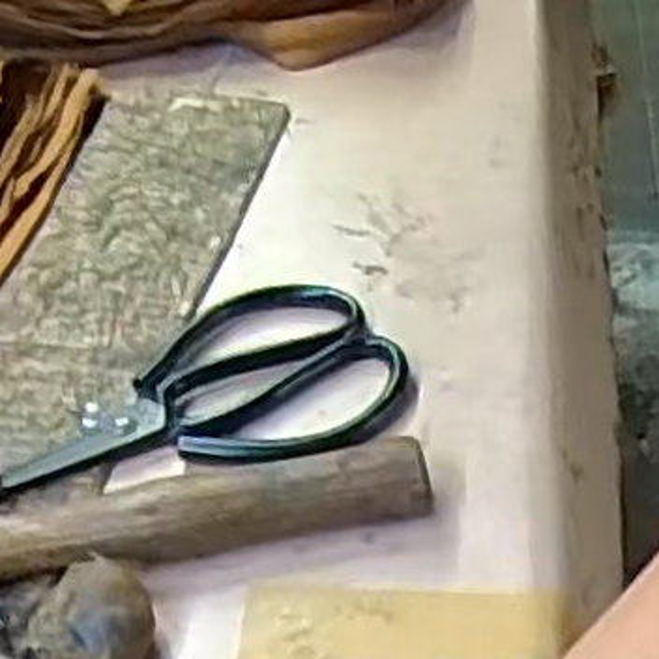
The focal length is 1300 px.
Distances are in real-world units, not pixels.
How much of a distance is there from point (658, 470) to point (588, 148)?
77.9 cm

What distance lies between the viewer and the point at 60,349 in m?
0.60

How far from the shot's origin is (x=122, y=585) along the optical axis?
1.533 feet

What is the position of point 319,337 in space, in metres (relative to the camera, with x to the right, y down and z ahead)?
(-0.005, 0.004, 0.588)

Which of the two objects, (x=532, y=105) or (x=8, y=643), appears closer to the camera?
(x=8, y=643)

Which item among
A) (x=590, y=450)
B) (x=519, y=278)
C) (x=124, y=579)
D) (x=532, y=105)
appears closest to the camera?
(x=124, y=579)

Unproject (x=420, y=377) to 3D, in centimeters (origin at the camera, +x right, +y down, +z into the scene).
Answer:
(4.0, 2.1, 57.2)

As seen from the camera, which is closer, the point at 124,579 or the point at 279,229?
the point at 124,579

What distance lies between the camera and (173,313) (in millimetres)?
615

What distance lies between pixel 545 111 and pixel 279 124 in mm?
154

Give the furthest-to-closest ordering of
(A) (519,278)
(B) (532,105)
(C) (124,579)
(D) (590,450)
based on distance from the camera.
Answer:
1. (B) (532,105)
2. (A) (519,278)
3. (D) (590,450)
4. (C) (124,579)

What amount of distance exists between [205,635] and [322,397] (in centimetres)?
12.8

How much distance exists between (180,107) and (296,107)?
68 mm

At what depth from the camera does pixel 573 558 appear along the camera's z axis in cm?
51.1

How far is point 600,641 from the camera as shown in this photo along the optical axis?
26.8 centimetres

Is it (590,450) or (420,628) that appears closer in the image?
(420,628)

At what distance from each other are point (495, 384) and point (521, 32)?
32.2 cm

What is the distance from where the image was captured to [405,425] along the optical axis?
554mm

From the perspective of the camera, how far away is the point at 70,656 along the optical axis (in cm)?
45.7

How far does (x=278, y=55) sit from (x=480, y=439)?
1.104 feet

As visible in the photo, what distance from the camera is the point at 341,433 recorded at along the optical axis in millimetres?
540

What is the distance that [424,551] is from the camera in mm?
503

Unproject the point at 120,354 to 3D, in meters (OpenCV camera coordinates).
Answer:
(-0.095, 0.012, 0.597)
